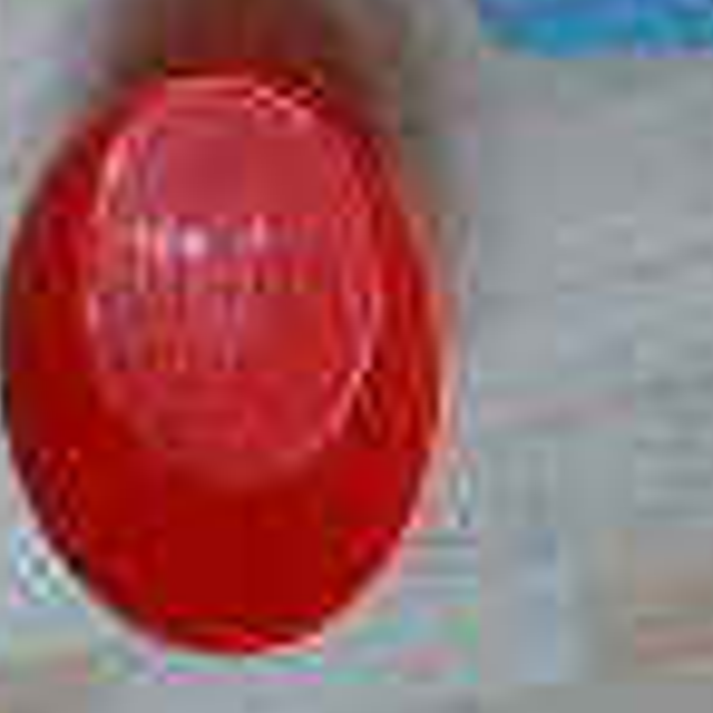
(1) I want to know how far the spot at (24, 170) is from the red bowl at (229, 356). Give it in centimeters. Format: JSON
Solution: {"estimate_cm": 6.8}
(2) How far from the camera would you say the red bowl at (229, 356) is in centimeters? Format: JSON
Solution: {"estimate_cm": 34.9}
(3) Could you check which is nearer to the camera, the spot at (24, 170) or the spot at (590, 542)? Format: JSON
Solution: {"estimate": "spot at (24, 170)"}
(4) Please report the distance between the lens and the spot at (444, 219). Give it in centimeters. Format: JSON
Solution: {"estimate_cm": 34.1}
(5) How far off is the spot at (561, 639) from whoever took this picture in centimeters? Format: JSON
Solution: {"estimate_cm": 39.0}
(6) For this image, determine the depth of the spot at (659, 151). Give it in centimeters. Format: JSON
Solution: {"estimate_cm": 33.9}
(7) Please compute the straight-line distance between the spot at (620, 405) and the spot at (561, 639). Give it in centimeters. Format: JSON
Solution: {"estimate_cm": 6.5}
(8) Camera-to-spot at (112, 629) range in centimeters? Format: JSON
Solution: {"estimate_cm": 37.6}
